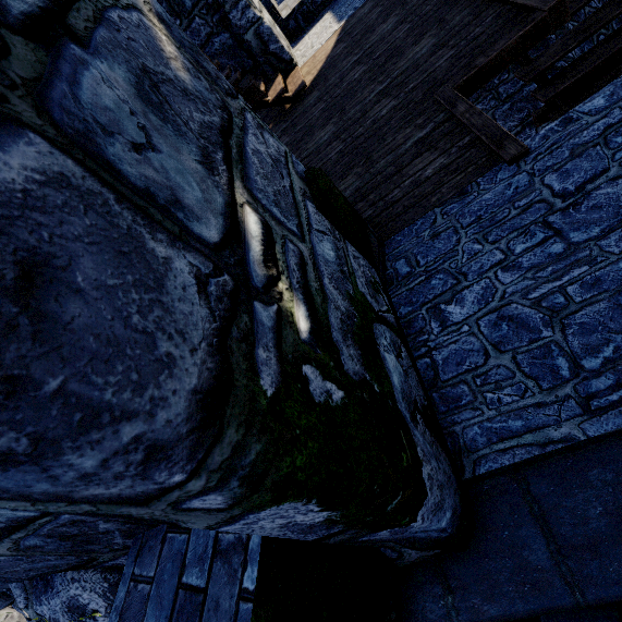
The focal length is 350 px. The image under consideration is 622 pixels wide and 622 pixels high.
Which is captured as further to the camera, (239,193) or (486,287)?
(486,287)

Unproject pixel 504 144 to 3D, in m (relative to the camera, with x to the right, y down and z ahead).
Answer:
(1.47, -1.27, 2.61)

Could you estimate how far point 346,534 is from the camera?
1372 mm

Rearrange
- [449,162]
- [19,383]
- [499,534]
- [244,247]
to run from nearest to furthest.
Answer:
[19,383] < [244,247] < [499,534] < [449,162]

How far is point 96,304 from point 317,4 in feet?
33.4

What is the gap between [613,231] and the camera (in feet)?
6.20

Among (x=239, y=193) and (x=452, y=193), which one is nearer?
(x=239, y=193)

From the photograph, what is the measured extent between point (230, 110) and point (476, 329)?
6.20ft

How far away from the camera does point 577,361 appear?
67.4 inches

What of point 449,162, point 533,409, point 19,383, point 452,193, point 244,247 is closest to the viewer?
point 19,383

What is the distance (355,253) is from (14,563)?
260 centimetres

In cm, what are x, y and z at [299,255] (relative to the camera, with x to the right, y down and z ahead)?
(-5, -25, 156)

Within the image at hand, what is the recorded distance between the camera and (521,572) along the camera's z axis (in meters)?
1.51

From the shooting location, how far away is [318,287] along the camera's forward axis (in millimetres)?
1553

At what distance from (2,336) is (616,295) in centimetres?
234

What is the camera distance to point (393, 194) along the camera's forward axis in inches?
128

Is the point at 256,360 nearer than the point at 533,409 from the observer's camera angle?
Yes

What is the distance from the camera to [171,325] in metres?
0.75

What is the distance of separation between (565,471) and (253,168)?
202 centimetres

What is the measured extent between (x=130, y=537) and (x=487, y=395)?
1.99m

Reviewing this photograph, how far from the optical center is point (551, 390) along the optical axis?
173 centimetres

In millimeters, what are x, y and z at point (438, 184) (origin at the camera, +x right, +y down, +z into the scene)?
(1077, -1070, 2924)

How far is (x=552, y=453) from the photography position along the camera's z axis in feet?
5.35
